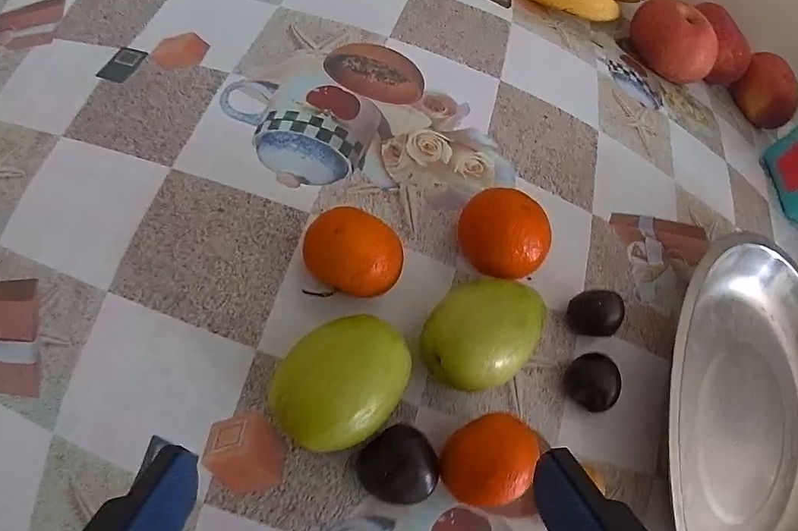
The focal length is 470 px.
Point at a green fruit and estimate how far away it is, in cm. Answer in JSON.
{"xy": [344, 375], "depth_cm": 14.3}
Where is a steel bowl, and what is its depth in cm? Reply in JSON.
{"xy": [757, 389], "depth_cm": 22.2}
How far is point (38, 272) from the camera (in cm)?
16.4
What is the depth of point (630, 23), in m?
0.291
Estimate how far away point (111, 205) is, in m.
0.177
